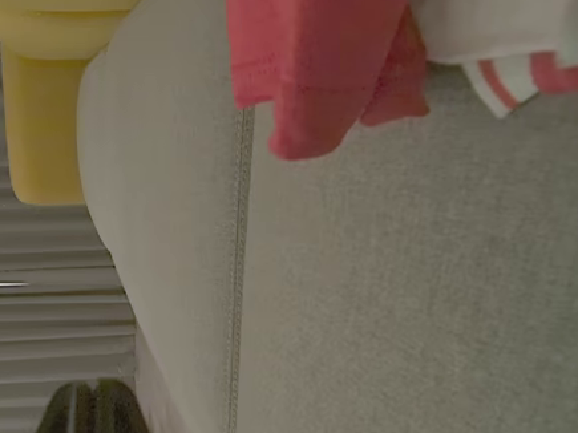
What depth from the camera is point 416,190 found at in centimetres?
22.0

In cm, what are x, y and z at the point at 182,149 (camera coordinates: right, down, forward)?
(-10.2, -6.6, 65.9)

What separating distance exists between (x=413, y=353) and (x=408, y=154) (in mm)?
61

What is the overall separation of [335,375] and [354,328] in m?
0.02

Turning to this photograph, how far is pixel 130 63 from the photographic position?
39.95 inches

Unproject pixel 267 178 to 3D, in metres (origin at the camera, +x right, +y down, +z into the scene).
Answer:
(-0.012, -0.019, 0.363)

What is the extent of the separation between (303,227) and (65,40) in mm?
1785

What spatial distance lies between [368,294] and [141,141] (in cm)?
68.6

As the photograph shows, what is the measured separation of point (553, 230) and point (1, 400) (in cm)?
400.1

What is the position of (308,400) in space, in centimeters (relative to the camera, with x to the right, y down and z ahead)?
(1.0, 7.8, 28.7)

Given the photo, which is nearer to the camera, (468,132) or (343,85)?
(343,85)

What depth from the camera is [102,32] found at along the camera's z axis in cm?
171.2

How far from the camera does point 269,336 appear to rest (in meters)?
0.34

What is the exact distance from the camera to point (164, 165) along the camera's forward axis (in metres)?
0.73

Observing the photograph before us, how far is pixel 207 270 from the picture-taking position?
0.61 m

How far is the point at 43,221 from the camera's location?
351.8 centimetres

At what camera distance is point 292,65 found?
0.17 m

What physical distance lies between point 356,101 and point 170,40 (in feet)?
1.95

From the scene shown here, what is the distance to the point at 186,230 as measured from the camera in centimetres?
65.5
